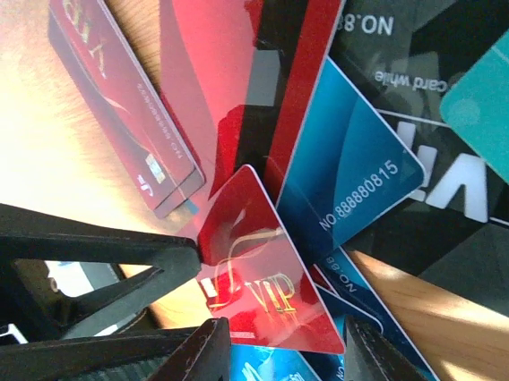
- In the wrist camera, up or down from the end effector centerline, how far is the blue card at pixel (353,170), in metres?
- 0.048 m up
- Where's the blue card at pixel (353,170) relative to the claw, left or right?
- right
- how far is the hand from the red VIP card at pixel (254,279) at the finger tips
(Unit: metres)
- 0.025 m
